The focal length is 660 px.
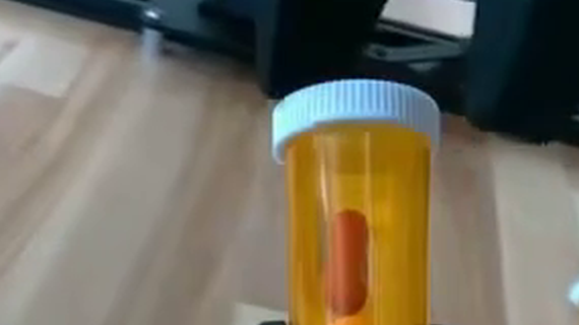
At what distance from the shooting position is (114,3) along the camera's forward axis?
0.459 metres

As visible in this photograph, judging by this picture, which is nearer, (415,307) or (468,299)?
(415,307)

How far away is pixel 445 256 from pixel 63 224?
198 millimetres

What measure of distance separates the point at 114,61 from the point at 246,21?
0.293ft

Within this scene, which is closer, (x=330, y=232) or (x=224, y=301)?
(x=330, y=232)

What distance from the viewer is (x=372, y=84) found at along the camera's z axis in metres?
0.097

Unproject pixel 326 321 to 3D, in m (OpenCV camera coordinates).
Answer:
(0.005, 0.023, 0.091)

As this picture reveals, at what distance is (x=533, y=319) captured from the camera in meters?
0.328

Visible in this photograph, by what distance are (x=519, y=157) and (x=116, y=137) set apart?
257 mm

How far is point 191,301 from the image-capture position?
0.981 ft

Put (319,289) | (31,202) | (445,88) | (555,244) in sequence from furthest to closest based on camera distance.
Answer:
(445,88) > (555,244) > (31,202) > (319,289)

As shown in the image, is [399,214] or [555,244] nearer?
[399,214]

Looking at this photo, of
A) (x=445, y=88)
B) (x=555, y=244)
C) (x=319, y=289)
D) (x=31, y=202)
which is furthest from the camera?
(x=445, y=88)

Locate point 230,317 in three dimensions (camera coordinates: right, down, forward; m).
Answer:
(-0.027, 0.071, 0.295)

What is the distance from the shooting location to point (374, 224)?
9.3 centimetres

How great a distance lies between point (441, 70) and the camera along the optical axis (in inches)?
17.39

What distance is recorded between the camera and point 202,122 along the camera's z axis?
40.3cm

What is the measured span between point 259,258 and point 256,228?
0.070 ft

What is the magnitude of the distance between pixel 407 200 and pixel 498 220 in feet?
1.009

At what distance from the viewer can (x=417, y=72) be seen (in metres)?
0.443

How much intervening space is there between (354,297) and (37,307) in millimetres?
228

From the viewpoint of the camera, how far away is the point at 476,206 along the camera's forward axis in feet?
1.278

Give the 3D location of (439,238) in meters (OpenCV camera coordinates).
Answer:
(0.084, 0.043, 0.362)
